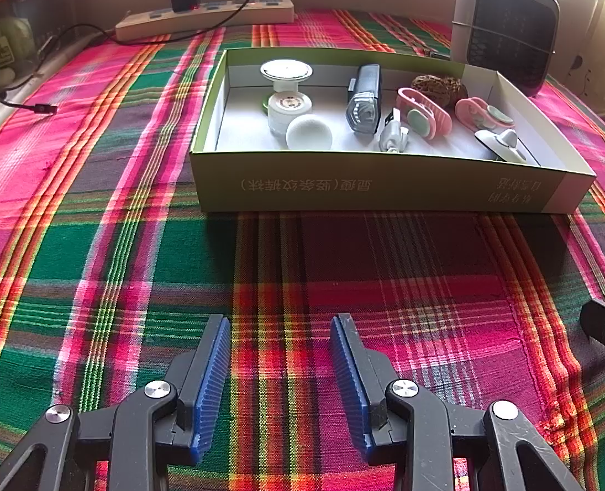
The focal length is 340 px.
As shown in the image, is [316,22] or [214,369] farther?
[316,22]

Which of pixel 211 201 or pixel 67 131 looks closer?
pixel 211 201

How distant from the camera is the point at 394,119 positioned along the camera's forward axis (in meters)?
0.193

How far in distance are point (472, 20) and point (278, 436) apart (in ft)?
1.199

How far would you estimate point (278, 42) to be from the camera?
328 millimetres

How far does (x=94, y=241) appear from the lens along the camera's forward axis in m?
0.150

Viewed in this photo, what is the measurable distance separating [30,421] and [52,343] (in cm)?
3.7

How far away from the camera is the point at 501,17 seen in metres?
0.237

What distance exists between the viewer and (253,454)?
9.9 cm

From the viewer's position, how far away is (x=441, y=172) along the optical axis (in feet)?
0.484

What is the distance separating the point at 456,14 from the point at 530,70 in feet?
0.317

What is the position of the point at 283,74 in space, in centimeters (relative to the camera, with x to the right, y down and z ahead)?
(-1.1, -10.8, 19.7)

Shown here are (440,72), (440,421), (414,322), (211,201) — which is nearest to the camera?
(440,421)

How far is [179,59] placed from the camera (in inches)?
11.80

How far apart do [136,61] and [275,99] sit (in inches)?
9.19

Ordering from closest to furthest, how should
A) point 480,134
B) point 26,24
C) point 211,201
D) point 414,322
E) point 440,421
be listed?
point 440,421 → point 414,322 → point 211,201 → point 480,134 → point 26,24

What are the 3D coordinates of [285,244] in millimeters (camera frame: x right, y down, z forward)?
(-8, 0, 155)

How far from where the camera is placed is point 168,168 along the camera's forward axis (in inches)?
7.32

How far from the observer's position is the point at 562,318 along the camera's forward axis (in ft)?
0.440

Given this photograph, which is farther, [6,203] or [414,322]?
[6,203]

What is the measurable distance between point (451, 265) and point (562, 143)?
5.61 inches

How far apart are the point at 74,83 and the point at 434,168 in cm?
35.9

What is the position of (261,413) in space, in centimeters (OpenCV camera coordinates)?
(-1.3, 5.9, 10.8)
